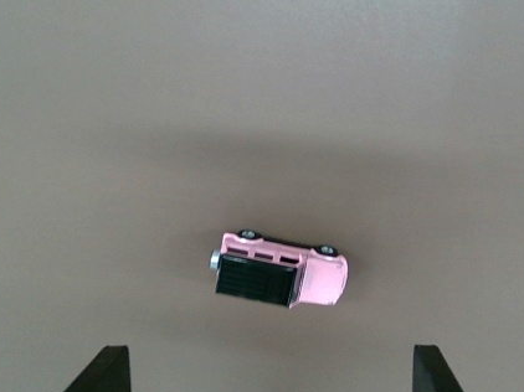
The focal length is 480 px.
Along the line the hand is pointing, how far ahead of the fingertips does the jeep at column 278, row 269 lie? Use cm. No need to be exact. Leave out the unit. 27
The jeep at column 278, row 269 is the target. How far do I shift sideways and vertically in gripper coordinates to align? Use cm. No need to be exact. 1 to the left, then 5 down
